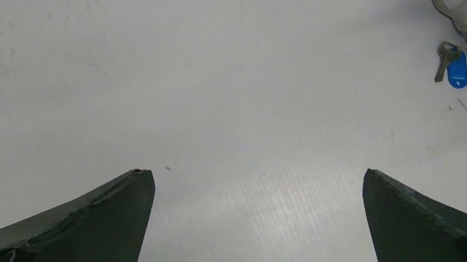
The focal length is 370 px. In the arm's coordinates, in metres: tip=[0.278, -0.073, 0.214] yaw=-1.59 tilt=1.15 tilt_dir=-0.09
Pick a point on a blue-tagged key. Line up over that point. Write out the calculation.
Blue-tagged key: at (456, 71)
Going straight down, the gripper lands at: (225, 209)
Gap right in the picture ≈ 0.248 m
Gap up in the picture ≈ 0.152 m
Picture right, in the arm's axes = (cos(yaw), sin(yaw)) = (cos(-1.59), sin(-1.59)) = (-0.019, -1.000)
Picture up, in the arm's axes = (-sin(yaw), cos(yaw)) = (1.000, -0.019)
Move = gap right × picture right + gap up × picture up = 0.248 × (-0.019, -1.000) + 0.152 × (1.000, -0.019) = (0.147, -0.251) m
Target = tip + move = (0.278, -0.073) + (0.147, -0.251) = (0.425, -0.324) m
Distance to move = √(0.147² + (-0.251)²) = 0.291 m
Lined up before moving (within 0.02 m)? 0.291 ≥ 0.02, so no
